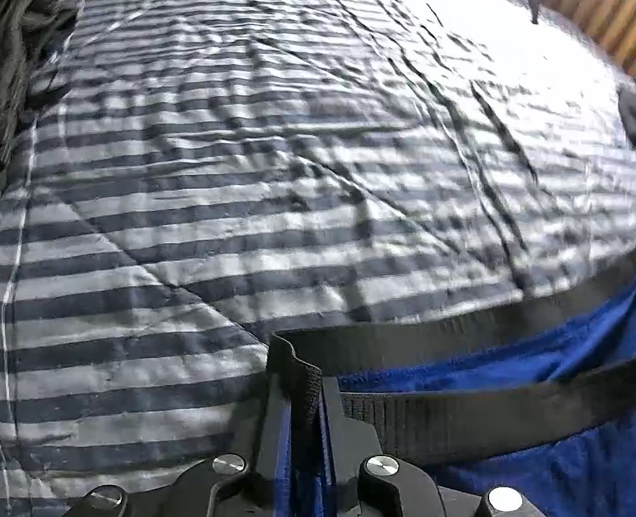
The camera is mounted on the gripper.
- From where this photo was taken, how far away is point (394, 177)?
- 23.0 centimeters.
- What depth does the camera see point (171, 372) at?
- 14.7 centimeters.
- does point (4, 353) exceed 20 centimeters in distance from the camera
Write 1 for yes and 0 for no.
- 0
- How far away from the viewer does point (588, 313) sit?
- 20.4 centimeters.
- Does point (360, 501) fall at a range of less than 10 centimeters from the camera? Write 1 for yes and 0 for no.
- 1
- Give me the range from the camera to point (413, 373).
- 16.4 centimeters.
